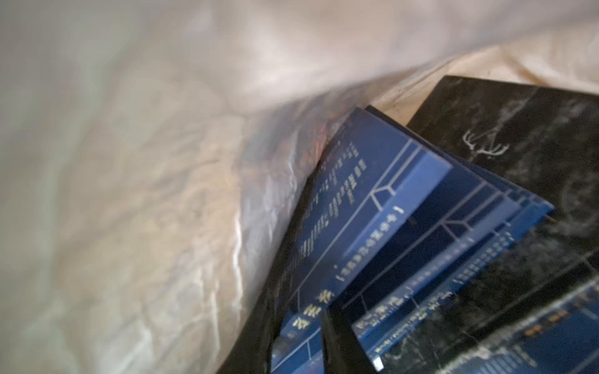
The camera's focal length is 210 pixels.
Operator: How far does point 352,187 lie from the point of view of this shot, in metres? Just the number.
Robot: 0.10
Operator: What distance is there between point 372,194 and point 328,187, in metres? Just the number.
Robot: 0.05
Operator: Q: distance between point 446,338 and point 352,187, in metres? Just the number.
Robot: 0.10
Operator: What depth does the camera see point 485,279 at, in metres? Just the number.
Robot: 0.11
Operator: in the picture how much farther away point 446,338 is than point 372,194
Use metres. Just the number.
Robot: 0.04
Operator: What distance is point 375,176 from the camera at, in metres? Just the number.
Robot: 0.08
